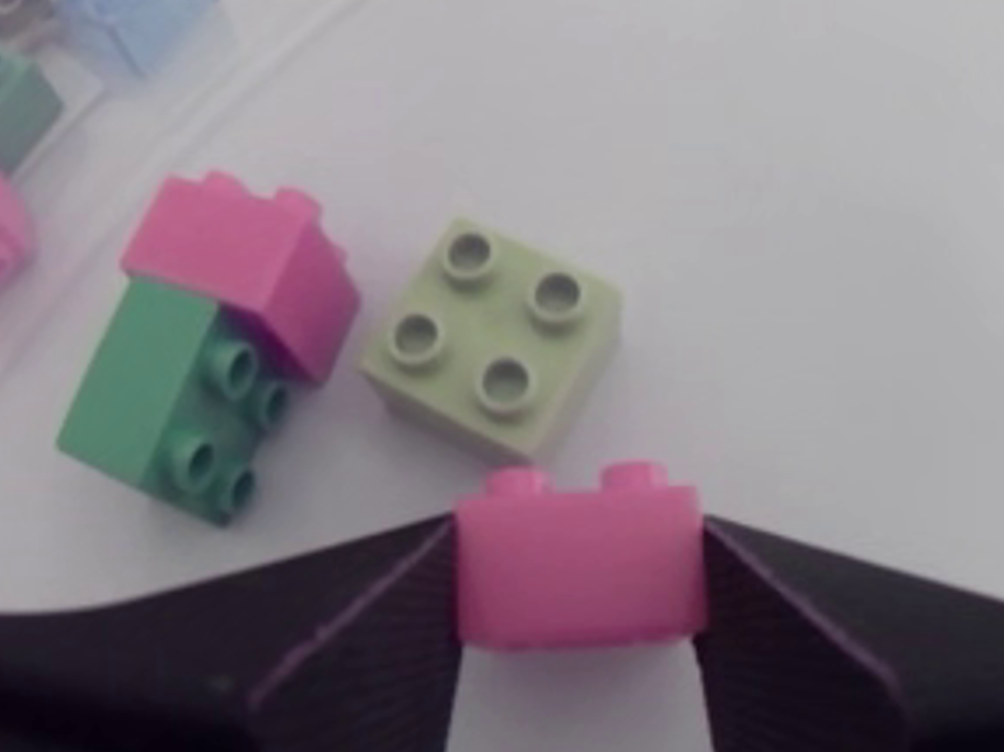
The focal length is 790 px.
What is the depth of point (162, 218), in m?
0.121
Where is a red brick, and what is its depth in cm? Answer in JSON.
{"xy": [578, 557], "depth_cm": 9.5}
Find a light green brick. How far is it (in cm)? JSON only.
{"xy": [498, 337], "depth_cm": 12.3}
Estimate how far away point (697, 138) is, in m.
0.162
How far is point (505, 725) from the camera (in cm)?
11.6
